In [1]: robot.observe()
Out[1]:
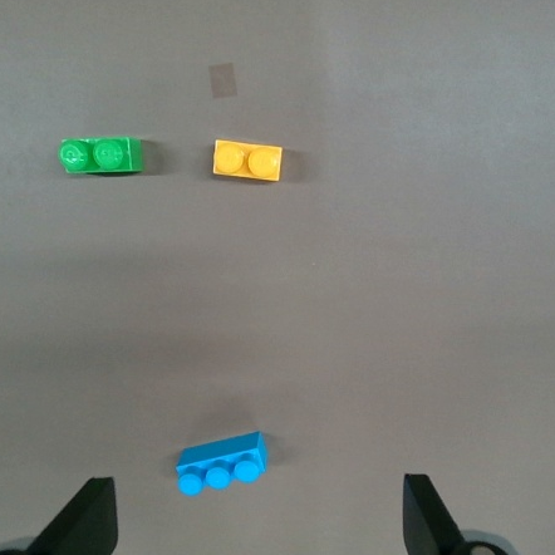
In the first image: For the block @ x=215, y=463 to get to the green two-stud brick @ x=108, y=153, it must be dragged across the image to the left.
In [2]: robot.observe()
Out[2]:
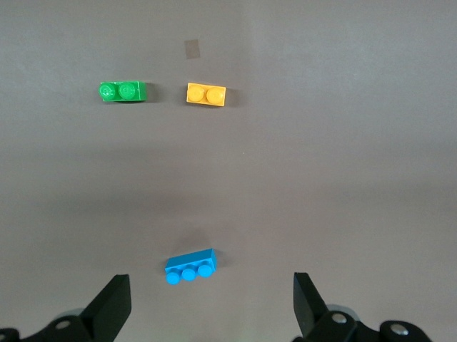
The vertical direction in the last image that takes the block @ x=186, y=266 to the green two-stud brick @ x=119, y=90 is up.
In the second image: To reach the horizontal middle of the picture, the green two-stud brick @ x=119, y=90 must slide right.
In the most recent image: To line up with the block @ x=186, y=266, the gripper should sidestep left.
